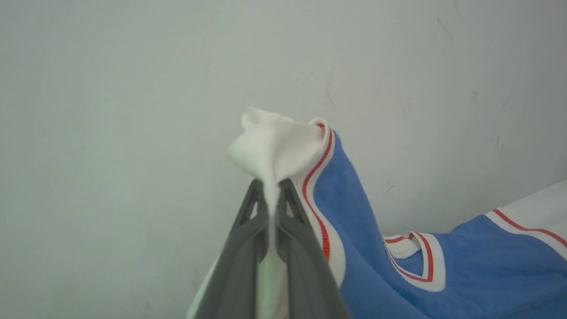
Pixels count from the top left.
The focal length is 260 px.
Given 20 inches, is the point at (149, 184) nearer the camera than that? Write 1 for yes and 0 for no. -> 1
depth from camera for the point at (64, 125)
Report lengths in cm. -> 22.2 centimetres
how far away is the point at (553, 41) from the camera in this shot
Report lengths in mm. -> 318 millimetres
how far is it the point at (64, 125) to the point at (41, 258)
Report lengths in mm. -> 150 millimetres
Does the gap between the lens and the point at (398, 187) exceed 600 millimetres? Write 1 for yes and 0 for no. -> 0
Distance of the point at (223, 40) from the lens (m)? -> 0.228 metres
